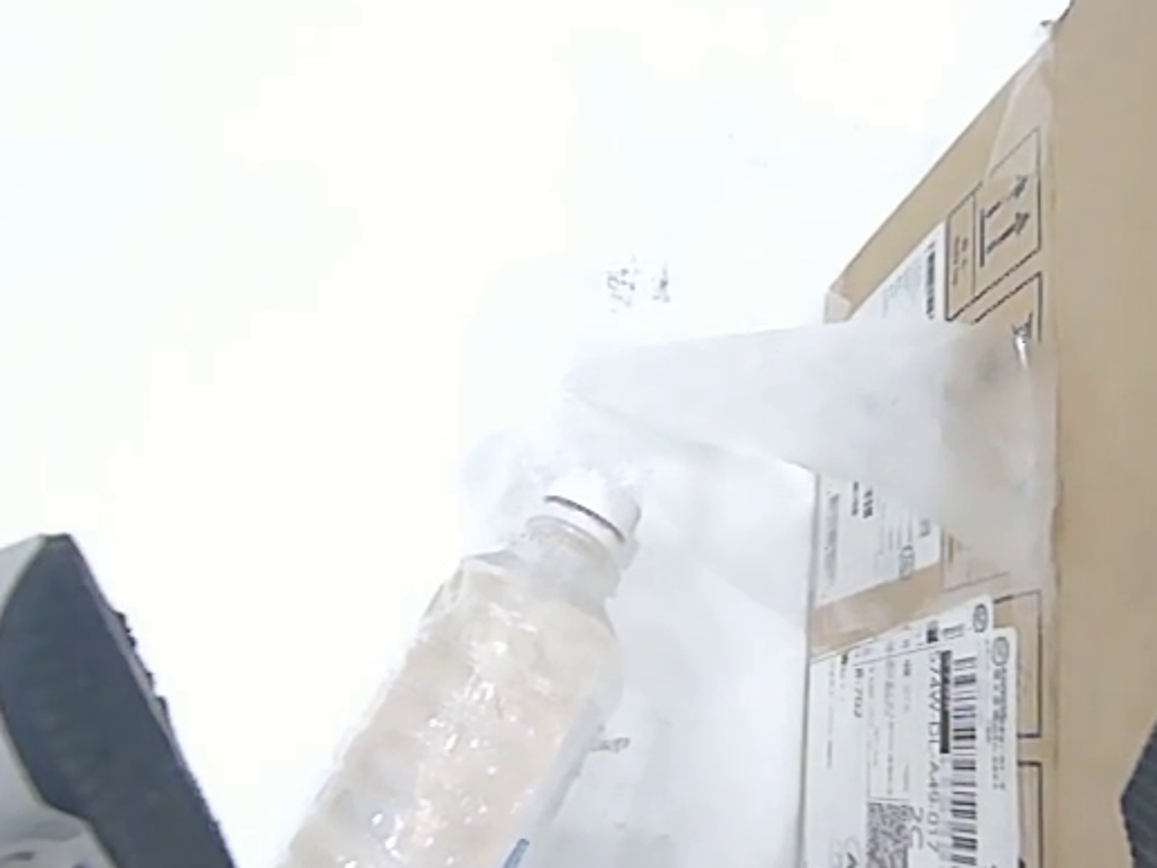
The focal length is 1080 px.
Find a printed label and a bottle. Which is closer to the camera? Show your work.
Printed label: at (915, 716), depth ≈ 28.0 cm
Bottle: at (456, 765), depth ≈ 32.1 cm
Depths: 28.0 < 32.1
Closer to the camera: printed label
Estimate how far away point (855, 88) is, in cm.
42.4
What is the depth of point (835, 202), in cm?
41.5
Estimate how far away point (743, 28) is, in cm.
41.7
